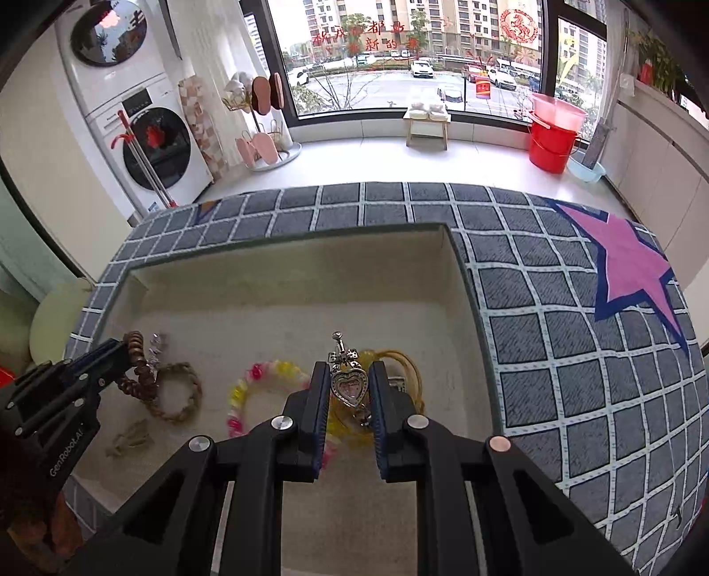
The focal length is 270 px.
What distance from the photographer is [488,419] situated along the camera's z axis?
103 millimetres

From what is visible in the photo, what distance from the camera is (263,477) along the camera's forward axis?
53 mm

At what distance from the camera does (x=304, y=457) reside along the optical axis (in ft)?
0.213

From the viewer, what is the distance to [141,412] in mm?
150

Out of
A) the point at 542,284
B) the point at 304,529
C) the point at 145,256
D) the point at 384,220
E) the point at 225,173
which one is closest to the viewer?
the point at 304,529

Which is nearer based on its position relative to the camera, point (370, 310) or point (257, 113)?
point (370, 310)

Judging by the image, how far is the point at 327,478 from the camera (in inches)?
4.68

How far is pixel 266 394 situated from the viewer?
14.7 centimetres

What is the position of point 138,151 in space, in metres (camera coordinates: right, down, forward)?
(-0.838, -0.608, 0.723)

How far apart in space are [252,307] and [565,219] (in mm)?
299

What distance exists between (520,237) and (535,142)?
1589 millimetres

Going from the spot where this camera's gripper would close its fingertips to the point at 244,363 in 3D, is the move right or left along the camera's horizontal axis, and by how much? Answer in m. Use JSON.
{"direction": "left", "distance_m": 0.067}

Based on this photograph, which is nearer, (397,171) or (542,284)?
(542,284)

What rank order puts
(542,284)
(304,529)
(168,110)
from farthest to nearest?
(168,110) > (542,284) > (304,529)

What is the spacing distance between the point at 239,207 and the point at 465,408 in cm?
28.3

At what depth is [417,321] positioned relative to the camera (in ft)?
0.542

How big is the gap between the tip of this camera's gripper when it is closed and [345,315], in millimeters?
54

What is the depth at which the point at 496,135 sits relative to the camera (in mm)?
1312

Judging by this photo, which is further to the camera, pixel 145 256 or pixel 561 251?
pixel 145 256

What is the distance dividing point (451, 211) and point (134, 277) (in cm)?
30.8

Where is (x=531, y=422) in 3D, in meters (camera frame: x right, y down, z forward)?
(0.105, 0.068, 0.118)

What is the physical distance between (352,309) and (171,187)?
1.554 metres

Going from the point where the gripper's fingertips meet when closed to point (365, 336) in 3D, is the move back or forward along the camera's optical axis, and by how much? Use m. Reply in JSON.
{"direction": "forward", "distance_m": 0.036}

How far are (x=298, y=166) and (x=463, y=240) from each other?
4.931 feet

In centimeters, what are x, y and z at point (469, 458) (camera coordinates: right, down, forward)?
(3.4, 4.3, 6.1)

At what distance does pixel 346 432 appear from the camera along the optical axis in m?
0.124

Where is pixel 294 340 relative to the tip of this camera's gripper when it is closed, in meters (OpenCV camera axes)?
(-0.034, -0.012, 0.040)
